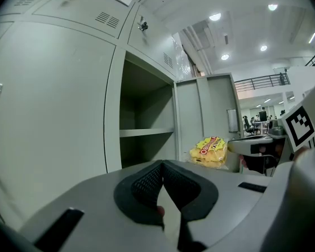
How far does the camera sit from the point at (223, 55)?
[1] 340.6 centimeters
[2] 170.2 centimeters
1
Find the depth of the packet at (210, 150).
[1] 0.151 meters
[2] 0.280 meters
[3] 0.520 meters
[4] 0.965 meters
1
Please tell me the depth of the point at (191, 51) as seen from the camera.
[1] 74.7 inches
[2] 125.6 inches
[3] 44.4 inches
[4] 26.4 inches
2
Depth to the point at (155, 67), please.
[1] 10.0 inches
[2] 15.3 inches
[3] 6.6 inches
1
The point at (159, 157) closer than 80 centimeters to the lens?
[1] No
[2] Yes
2
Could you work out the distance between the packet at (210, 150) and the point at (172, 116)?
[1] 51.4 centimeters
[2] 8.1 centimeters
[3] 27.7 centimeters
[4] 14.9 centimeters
3
